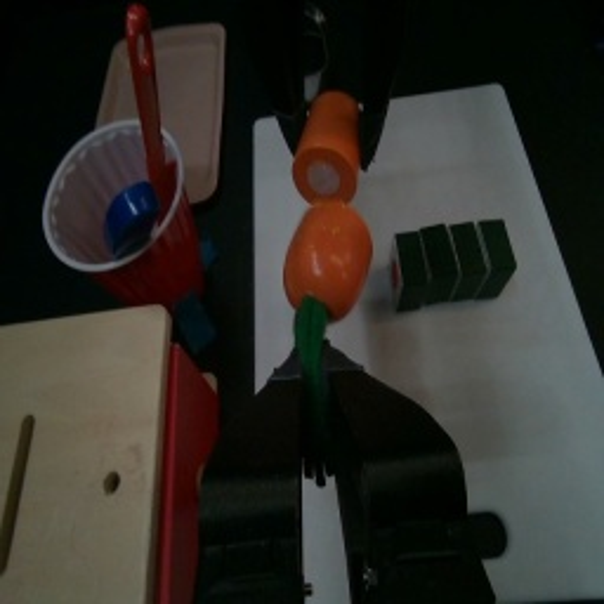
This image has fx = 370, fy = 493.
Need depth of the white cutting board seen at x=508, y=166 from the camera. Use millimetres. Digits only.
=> 354
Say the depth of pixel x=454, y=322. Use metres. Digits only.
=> 0.304
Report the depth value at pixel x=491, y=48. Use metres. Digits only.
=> 0.415
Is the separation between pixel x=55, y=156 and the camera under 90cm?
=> Yes.
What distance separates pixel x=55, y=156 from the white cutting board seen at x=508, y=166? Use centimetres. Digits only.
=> 48.4
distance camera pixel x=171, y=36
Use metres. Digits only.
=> 0.464
